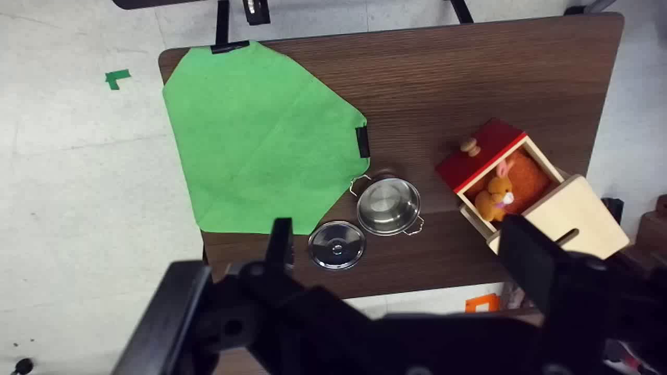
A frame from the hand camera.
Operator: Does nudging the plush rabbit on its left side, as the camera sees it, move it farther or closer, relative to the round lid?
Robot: Farther.
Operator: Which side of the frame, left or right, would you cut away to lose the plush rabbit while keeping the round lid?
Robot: Right.
